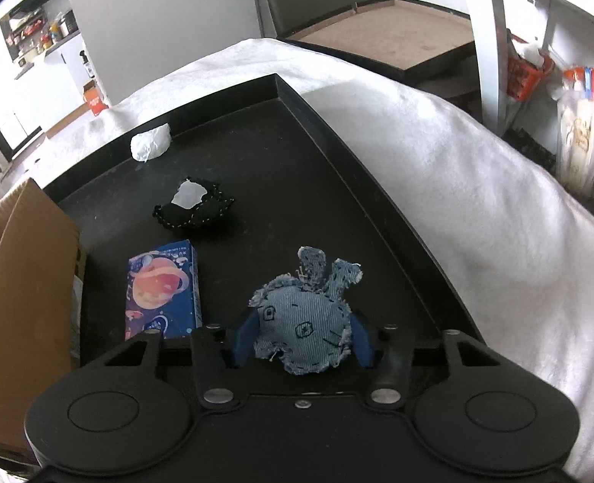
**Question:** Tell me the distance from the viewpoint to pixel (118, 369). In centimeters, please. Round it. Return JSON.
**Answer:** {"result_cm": 6}

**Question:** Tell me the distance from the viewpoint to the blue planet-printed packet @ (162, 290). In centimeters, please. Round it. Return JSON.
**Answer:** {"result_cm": 16}

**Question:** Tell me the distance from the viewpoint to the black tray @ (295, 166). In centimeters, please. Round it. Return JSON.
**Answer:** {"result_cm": 24}

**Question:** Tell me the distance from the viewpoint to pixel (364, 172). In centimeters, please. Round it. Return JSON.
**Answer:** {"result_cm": 18}

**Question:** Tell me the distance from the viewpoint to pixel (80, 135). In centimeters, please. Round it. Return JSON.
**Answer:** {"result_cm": 41}

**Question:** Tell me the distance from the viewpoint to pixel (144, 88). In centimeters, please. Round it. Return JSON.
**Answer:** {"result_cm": 46}

